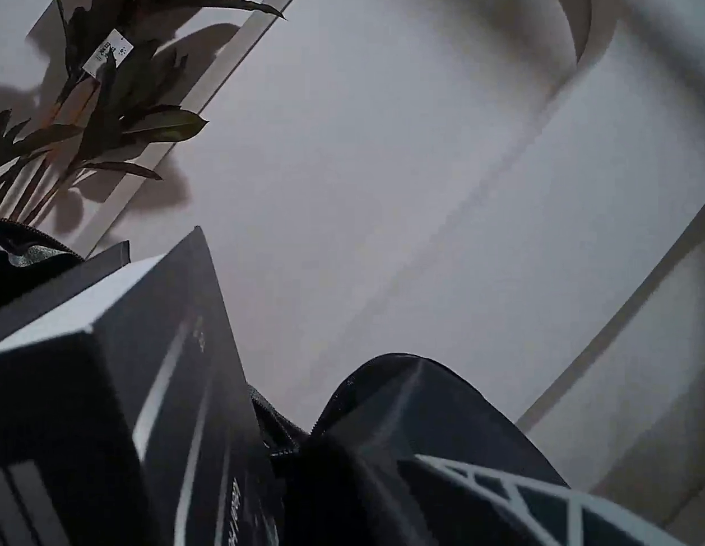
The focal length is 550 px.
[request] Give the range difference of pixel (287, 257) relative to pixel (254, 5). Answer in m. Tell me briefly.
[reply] 0.41 metres.
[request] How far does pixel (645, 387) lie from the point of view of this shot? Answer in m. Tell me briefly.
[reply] Roughly 1.81 metres.
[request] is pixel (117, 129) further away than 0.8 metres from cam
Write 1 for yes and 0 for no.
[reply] 1
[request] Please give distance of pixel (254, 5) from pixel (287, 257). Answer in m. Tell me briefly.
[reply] About 0.72 metres, straight-line.
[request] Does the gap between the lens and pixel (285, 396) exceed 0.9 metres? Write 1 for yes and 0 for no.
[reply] 1
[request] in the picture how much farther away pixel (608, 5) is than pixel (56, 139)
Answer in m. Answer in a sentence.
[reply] That's about 0.37 metres.
